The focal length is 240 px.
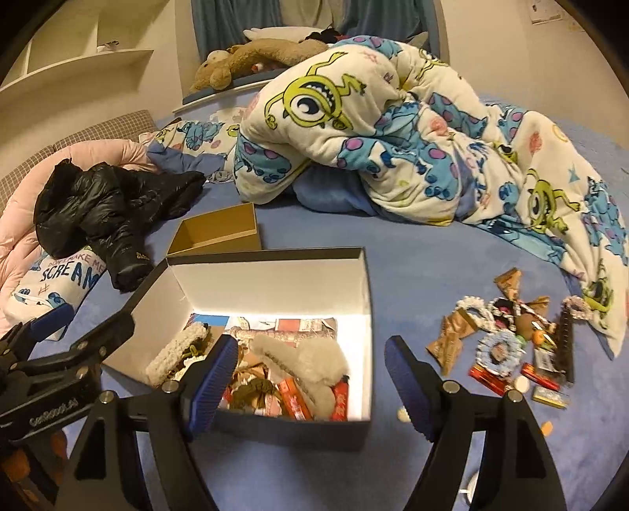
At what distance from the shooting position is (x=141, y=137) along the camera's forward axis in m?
1.020

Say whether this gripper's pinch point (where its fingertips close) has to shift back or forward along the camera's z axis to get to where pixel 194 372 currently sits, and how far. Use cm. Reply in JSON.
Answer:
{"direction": "back", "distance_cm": 4.8}

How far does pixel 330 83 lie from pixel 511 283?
532 mm

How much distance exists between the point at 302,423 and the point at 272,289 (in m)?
0.224

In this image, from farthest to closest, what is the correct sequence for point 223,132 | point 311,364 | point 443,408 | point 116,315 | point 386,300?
1. point 223,132
2. point 386,300
3. point 311,364
4. point 116,315
5. point 443,408

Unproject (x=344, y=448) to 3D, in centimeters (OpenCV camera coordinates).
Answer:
(3.6, 18.6, 20.2)

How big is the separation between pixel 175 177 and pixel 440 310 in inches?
41.06

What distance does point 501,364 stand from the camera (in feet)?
0.718

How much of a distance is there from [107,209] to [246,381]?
634 mm

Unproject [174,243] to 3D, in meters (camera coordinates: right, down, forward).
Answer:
(-0.303, -0.063, 0.476)

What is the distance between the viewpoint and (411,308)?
35.1 centimetres

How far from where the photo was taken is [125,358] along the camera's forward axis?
23.8cm

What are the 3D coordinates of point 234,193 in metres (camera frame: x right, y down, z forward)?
(-0.300, -0.311, 0.896)

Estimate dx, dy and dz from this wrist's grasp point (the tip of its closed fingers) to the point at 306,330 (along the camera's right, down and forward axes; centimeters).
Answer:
(-0.7, 4.9, 21.0)

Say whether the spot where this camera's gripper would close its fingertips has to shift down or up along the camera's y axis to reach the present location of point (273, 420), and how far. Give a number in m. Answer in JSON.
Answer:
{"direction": "down", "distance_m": 0.064}

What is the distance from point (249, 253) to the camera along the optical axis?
1.031 ft

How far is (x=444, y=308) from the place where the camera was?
0.338m

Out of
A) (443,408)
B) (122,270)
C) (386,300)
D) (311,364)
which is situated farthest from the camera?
(122,270)

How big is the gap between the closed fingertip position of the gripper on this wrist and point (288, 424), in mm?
71

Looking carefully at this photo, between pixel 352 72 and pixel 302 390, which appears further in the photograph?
pixel 352 72

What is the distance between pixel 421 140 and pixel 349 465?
26.06 inches

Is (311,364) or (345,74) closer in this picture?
(311,364)

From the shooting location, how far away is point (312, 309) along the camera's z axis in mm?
353

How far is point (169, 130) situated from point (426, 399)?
147.2cm

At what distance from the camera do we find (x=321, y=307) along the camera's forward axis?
0.349 metres

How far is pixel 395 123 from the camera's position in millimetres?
492

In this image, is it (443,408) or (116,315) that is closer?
(443,408)
